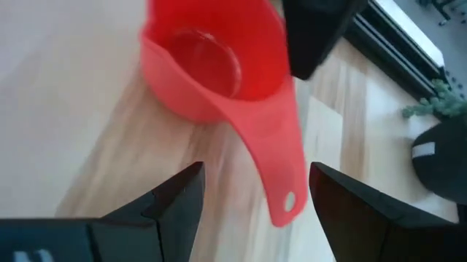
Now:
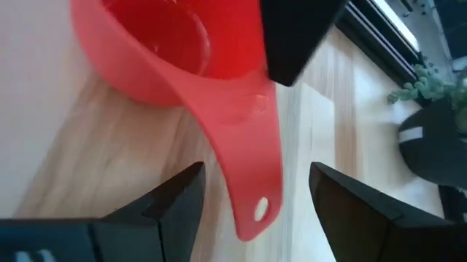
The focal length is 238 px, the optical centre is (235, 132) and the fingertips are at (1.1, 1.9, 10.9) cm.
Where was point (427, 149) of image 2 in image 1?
[440, 165]
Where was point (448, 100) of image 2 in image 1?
[463, 116]
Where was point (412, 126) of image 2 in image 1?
[425, 141]
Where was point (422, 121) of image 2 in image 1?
[435, 137]
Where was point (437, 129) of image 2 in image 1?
[449, 146]
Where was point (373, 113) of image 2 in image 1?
[385, 127]
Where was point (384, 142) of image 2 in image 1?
[396, 156]
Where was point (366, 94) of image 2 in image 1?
[379, 109]
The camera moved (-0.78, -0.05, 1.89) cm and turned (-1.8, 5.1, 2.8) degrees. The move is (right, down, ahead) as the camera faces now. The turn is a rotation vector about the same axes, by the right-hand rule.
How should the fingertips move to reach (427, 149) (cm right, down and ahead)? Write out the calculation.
Match in image 1: (440, 165)
Lens distortion: small
Without the rotation = (440, 165) rotated by (1.8, -5.1, -2.8) degrees = (406, 147)
Shift in x = 406 - 427 = -21 px
Pixels from centre = 406 - 235 = 171 px
Depth = (focal length * move right - pixels from centre * move ahead) / shift = (238 * (-0.78) - 171 * 1.89) / (-21) = (-185.64 - 323.19) / (-21) = -508.83 / (-21) = 24.2 cm
Right of the camera: about 19.8 cm
Down from the camera: about 1.8 cm
Offset = (right, down, depth) - fingertips = (19.8, 1.8, 24.2) - (1.1, 1.9, 10.9) = (18.7, -0.1, 13.3) cm
Between the fingers? no
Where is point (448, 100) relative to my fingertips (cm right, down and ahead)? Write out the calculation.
Match in image 1: (463, 116)
Lens distortion: small
Without the rotation = (463, 116) rotated by (1.8, -5.1, -2.8) degrees = (425, 100)
Shift in x = 425 - 448 = -23 px
Pixels from centre = 425 - 235 = 190 px
Depth = (focal length * move right - pixels from centre * move ahead) / shift = (238 * (-0.78) - 190 * 1.89) / (-23) = (-185.64 - 359.1) / (-23) = -544.74 / (-23) = 23.7 cm
Right of the camera: about 21.5 cm
Down from the camera: about -3.2 cm
Offset = (right, down, depth) - fingertips = (21.5, -3.2, 23.7) - (1.1, 1.9, 10.9) = (20.4, -5.1, 12.8) cm
Between the fingers? no
